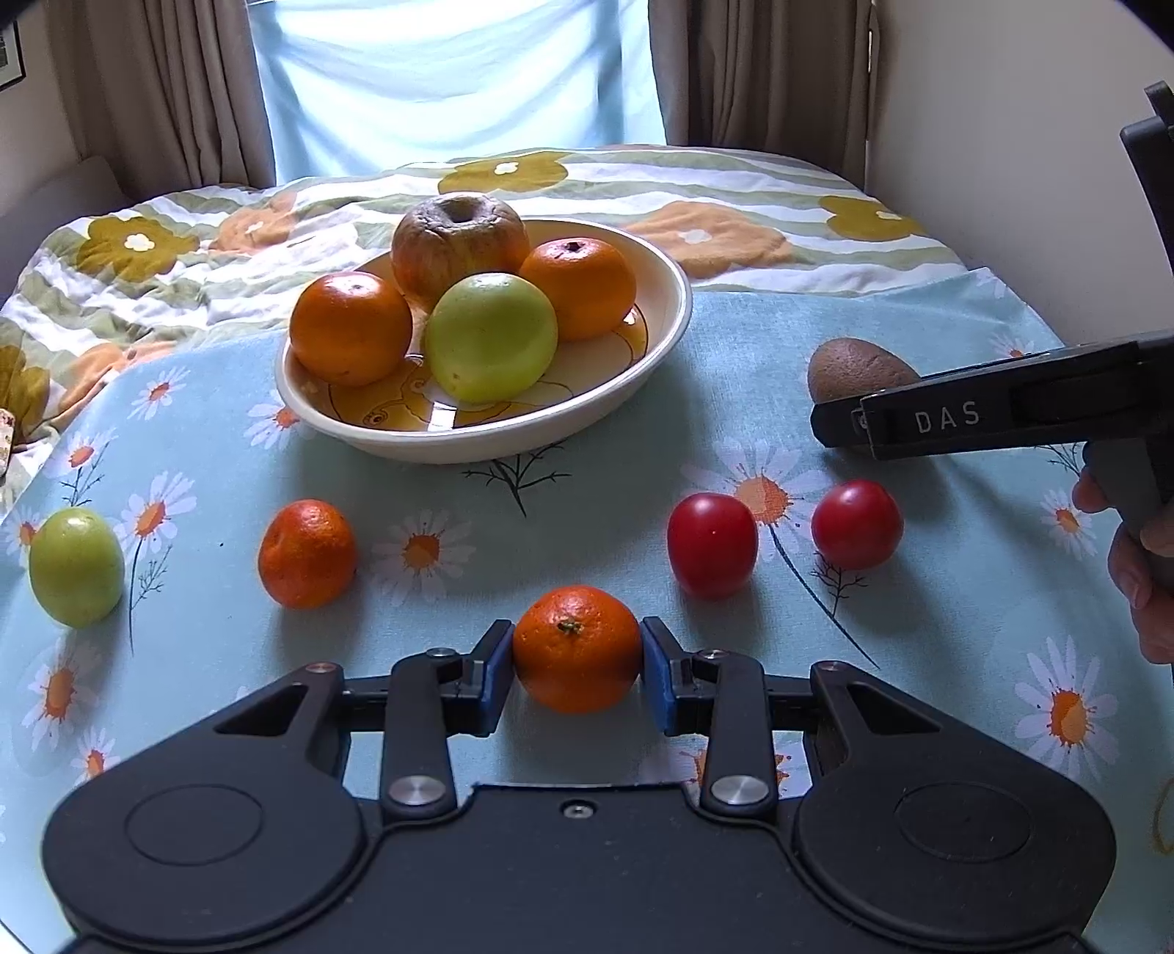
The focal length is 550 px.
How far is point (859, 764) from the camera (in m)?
0.062
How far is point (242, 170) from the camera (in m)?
1.134
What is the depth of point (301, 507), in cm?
17.2
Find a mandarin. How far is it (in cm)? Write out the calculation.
Location: (577, 646)
Edge pixels: (577, 585), (577, 714)
Apparent span = 714 - 585 = 129 px
True span ≈ 3.3 cm
Depth = focal length * true span / apparent span = 550 * 3.3 / 129 = 14.1 cm
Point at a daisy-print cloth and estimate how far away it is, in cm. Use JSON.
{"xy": [954, 661], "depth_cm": 15.0}
